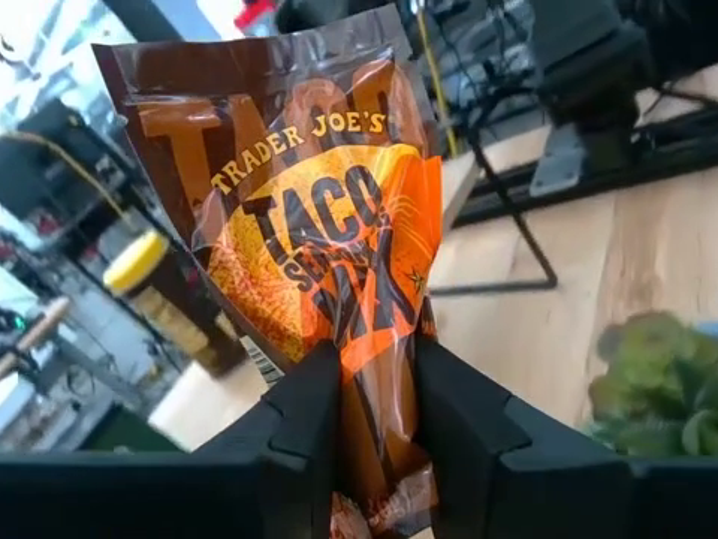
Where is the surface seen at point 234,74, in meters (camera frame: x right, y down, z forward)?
(-0.029, -0.045, 0.109)

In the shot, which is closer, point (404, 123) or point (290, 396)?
point (290, 396)

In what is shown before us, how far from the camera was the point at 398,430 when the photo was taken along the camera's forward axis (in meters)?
0.08

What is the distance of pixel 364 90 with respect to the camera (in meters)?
0.12

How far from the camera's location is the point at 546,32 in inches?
16.49

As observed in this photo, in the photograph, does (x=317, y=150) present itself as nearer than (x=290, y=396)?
No

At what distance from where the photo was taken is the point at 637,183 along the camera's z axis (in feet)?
1.54

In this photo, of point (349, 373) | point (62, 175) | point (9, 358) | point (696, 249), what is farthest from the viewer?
point (62, 175)

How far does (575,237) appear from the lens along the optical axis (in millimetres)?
473

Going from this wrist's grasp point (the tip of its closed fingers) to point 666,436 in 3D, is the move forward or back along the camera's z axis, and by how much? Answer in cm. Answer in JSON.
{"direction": "forward", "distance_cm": 8.8}

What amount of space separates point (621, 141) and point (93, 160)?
2.62m

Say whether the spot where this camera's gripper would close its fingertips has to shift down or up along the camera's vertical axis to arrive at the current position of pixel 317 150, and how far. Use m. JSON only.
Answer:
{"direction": "up", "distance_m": 0.047}

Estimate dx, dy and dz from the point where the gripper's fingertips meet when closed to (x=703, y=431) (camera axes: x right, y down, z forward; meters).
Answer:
(0.125, 0.041, 0.077)

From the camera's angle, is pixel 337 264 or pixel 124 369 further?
pixel 124 369

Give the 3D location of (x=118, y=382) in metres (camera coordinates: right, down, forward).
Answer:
(-1.295, 0.608, 2.526)

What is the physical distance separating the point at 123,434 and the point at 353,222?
181 millimetres

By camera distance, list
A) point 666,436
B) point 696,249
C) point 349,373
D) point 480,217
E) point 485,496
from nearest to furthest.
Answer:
point 485,496, point 349,373, point 666,436, point 696,249, point 480,217

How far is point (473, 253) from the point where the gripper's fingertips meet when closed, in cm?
45.7

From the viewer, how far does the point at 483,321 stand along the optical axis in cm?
46.0

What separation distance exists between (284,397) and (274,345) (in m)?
0.03

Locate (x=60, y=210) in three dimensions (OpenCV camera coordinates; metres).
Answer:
(-1.523, -0.302, 2.378)

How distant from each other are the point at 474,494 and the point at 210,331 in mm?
295

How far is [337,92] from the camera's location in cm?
11.4

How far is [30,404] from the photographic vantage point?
0.26 m

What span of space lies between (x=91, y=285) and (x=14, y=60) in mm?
1663

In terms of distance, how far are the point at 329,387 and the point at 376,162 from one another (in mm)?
55

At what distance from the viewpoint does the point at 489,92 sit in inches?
101.88
